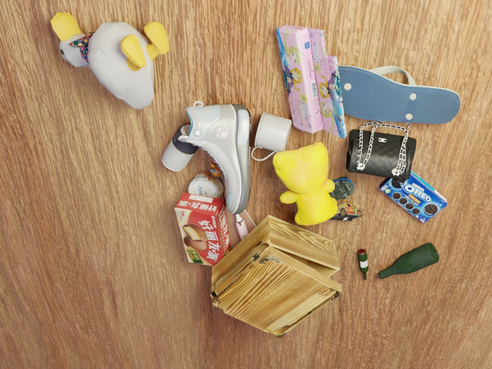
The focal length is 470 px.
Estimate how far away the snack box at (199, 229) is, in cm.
126.5
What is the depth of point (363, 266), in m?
1.284
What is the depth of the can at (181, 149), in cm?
116.4
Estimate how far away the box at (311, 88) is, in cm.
97.9
